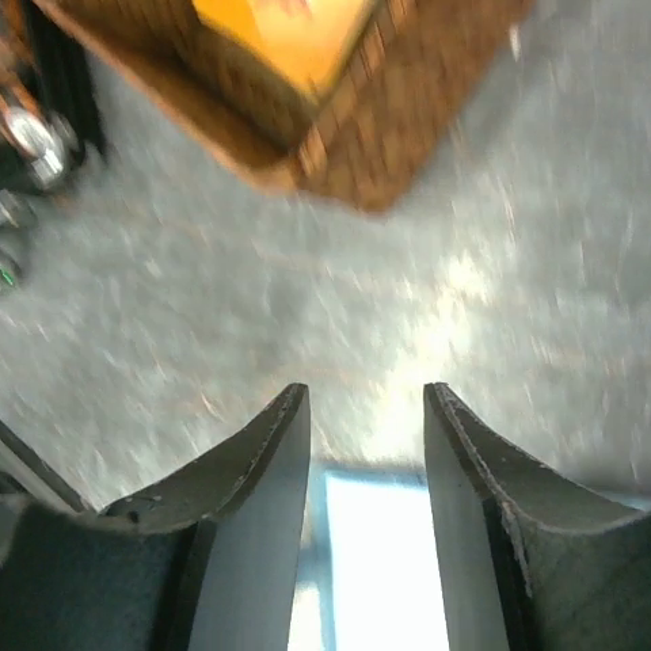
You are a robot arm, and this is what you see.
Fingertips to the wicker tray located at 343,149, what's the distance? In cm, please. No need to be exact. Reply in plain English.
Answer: About 9 centimetres from the wicker tray located at 343,149.
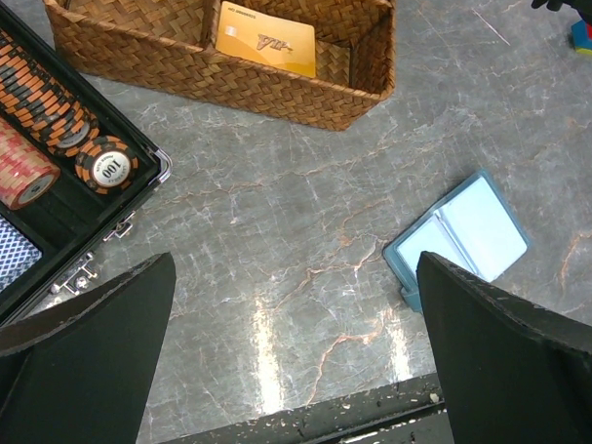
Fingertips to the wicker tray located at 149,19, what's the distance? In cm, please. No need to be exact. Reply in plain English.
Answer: About 31 centimetres from the wicker tray.
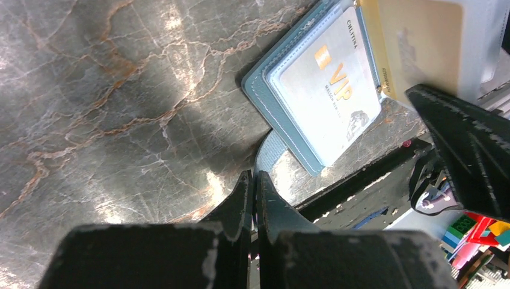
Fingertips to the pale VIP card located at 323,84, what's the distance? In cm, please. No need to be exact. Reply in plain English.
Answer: About 7 centimetres from the pale VIP card located at 323,84.
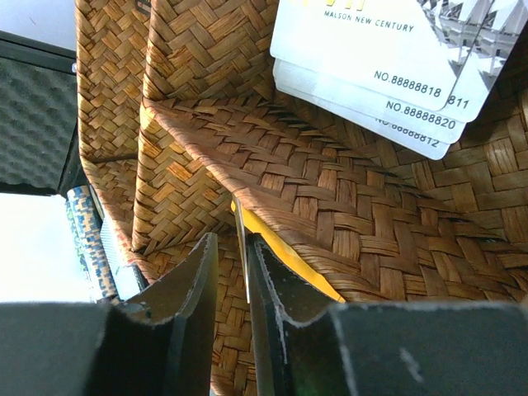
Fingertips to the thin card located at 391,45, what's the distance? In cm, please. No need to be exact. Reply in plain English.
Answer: About 9 centimetres from the thin card located at 391,45.
